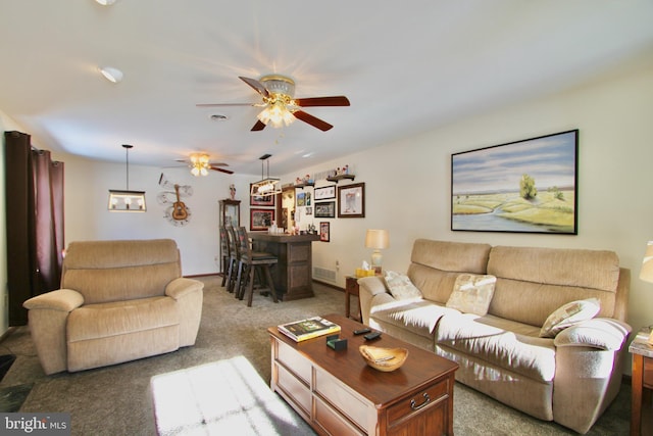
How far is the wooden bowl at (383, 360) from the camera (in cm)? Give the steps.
Edge pixels: (359, 350), (408, 354)
True size ≈ 27.8 cm
Size in the image = √((408 - 359)² + (354 - 350)²) = 49 px
Focal length ≈ 300 px
Distance from the camera = focal length × true size / size in the image = 300 × 27.8 / 49 = 170.2 cm
